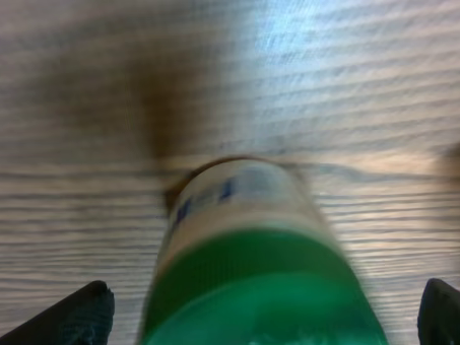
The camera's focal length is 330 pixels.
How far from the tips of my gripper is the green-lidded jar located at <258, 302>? around 0.029 meters
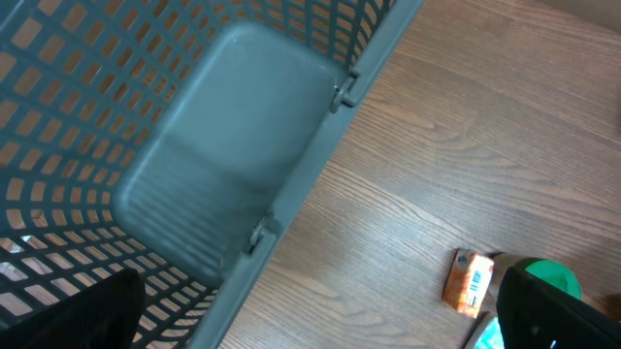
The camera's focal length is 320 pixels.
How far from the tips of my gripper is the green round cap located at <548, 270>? around 0.374 meters
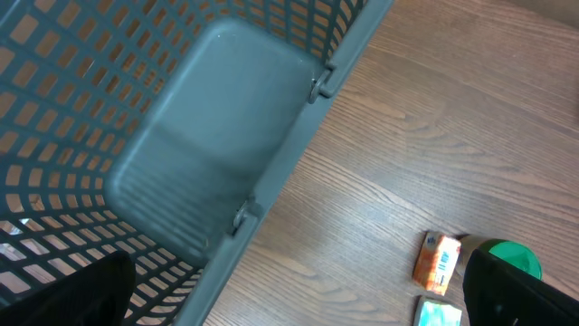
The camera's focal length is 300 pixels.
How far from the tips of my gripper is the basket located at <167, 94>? around 0.440 meters
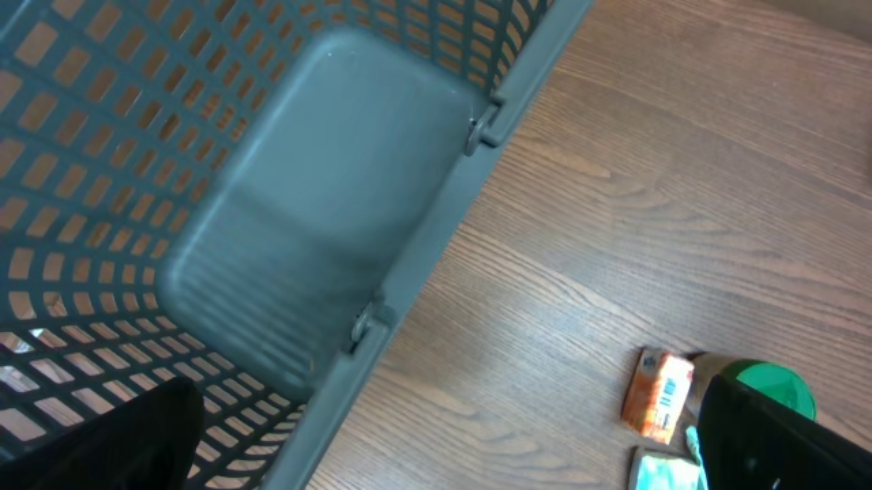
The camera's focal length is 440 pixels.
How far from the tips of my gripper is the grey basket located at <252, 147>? around 0.440 meters
